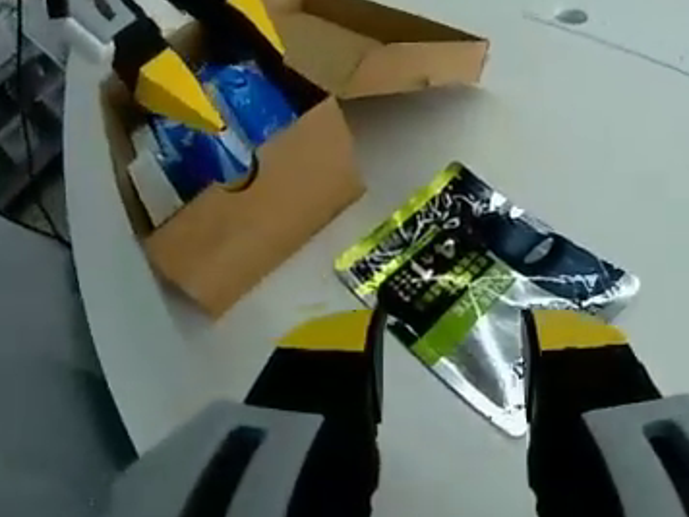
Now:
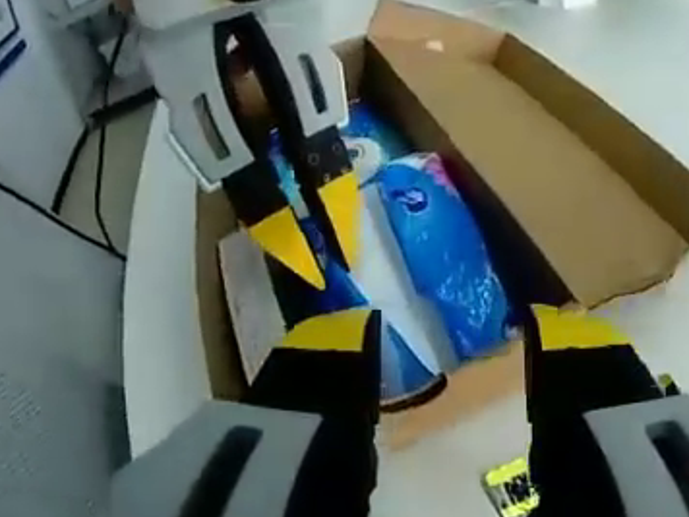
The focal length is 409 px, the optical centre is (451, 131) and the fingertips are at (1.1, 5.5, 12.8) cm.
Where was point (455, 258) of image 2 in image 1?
[270, 112]
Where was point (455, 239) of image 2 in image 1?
[269, 102]
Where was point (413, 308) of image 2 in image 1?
[245, 144]
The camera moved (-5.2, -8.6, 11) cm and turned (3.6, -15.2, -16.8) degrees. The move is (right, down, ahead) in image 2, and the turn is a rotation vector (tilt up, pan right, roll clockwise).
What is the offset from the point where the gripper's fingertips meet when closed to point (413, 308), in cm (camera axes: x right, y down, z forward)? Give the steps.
In image 1: (245, 144)
Lens distortion: too large to triangulate
Estimated depth ~ 17.7 cm
Right of the camera ~ -1.8 cm
Down from the camera ~ 8.3 cm
From the fingertips = (right, down, depth) - fingertips = (-1.8, 8.3, 17.7) - (1.1, 5.5, 12.8) = (-2.9, 2.8, 4.9) cm
Is that point where the fingertips would close? no
